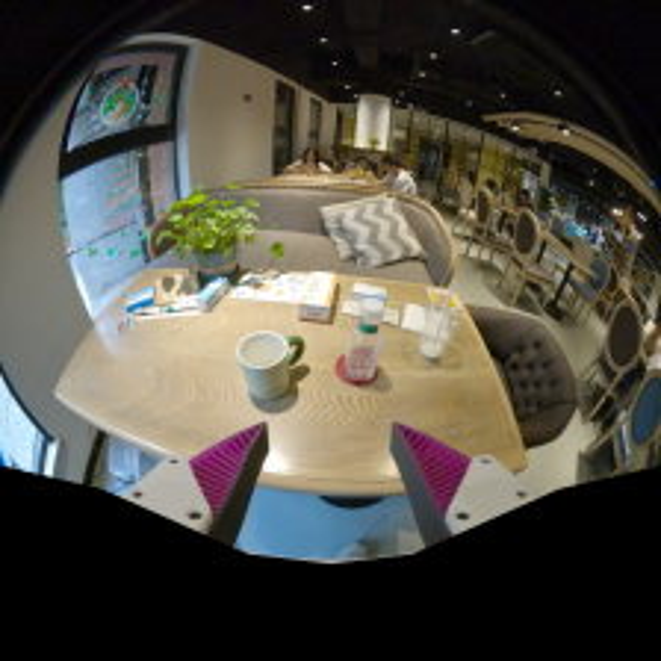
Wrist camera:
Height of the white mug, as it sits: 10 centimeters.
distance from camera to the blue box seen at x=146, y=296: 63 centimeters.
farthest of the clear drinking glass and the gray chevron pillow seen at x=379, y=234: The gray chevron pillow.
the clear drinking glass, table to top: 11 centimeters.
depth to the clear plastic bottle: 44 centimeters.
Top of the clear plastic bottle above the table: 17 centimeters.
